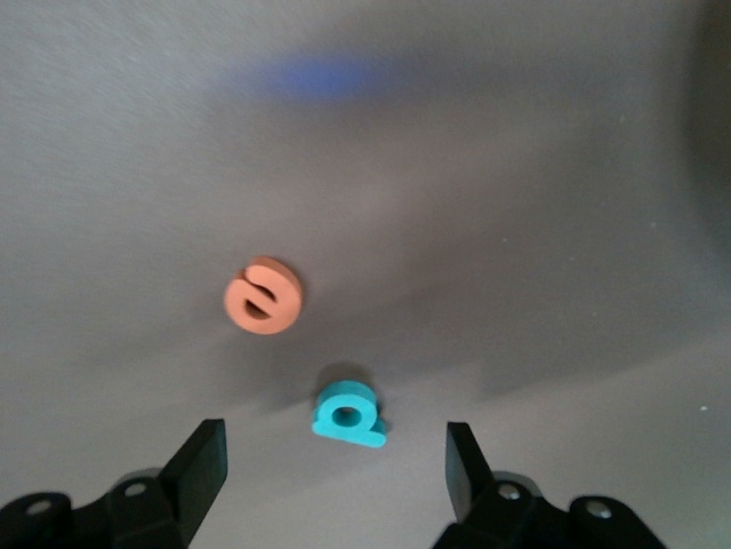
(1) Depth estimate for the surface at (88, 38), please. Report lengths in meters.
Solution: 0.123 meters
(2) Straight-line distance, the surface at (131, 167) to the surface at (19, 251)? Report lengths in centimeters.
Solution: 5.1 centimeters
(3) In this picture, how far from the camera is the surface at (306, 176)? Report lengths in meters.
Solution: 0.142 meters
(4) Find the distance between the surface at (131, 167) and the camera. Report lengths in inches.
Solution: 5.4 inches
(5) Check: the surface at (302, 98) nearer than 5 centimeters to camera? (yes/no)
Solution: No
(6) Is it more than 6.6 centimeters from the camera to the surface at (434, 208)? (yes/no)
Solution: Yes
